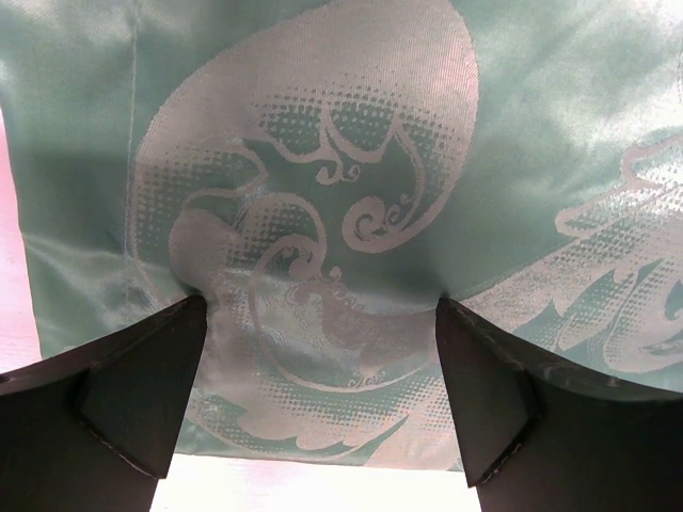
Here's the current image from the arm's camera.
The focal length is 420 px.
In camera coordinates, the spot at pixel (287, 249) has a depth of 13.4 centimetres.
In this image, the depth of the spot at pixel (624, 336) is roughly 17.1 centimetres.
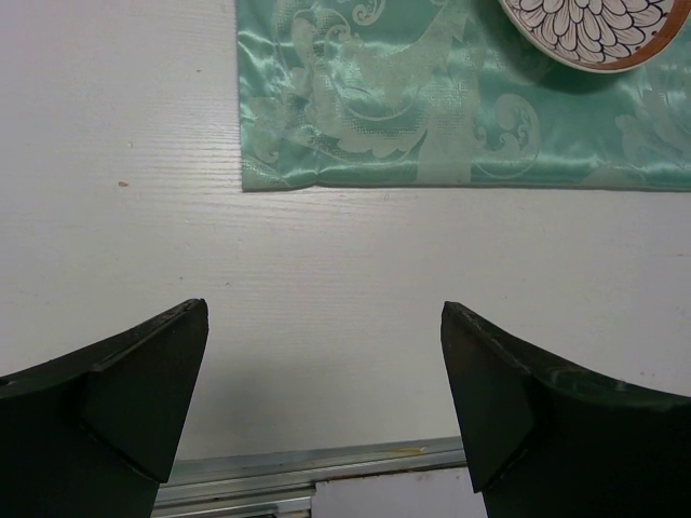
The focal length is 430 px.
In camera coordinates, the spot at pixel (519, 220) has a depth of 37.0 centimetres.
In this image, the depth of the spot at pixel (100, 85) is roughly 30.3 centimetres.
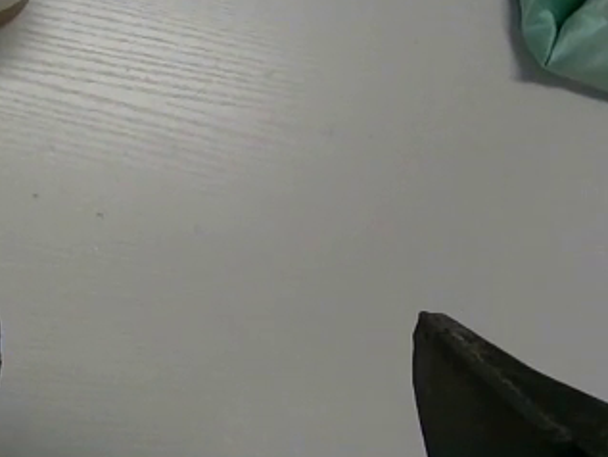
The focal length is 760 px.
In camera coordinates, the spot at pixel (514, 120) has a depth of 49.3 centimetres.
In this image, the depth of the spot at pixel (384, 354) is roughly 45.9 centimetres.
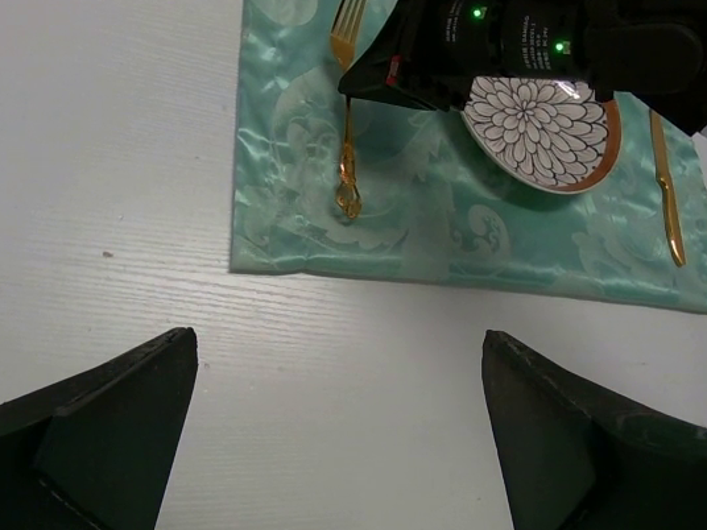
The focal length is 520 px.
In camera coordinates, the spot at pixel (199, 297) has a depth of 37.9 centimetres.
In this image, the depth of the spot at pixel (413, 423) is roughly 41.0 centimetres.
